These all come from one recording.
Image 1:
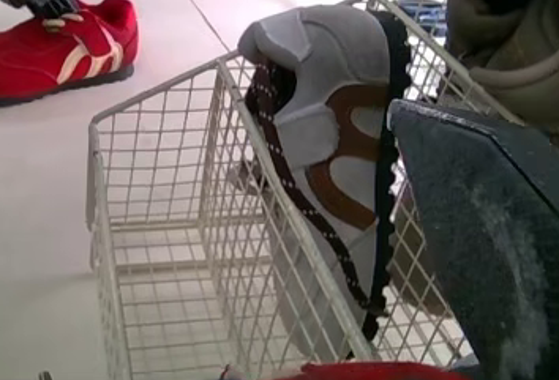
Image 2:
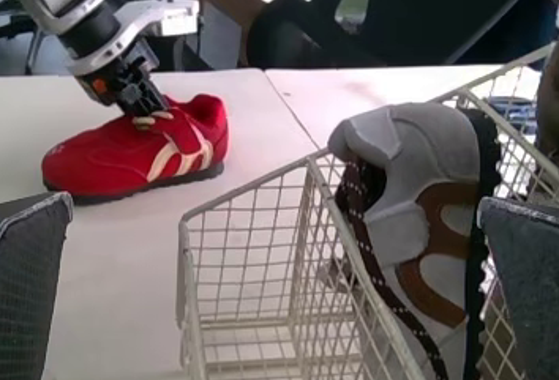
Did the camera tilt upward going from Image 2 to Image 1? no
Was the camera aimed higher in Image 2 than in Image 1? yes
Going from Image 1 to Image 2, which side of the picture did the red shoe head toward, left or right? right
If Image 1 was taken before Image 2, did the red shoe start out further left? yes
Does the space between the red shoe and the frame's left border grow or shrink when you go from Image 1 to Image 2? grow
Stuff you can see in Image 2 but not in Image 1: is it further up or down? up
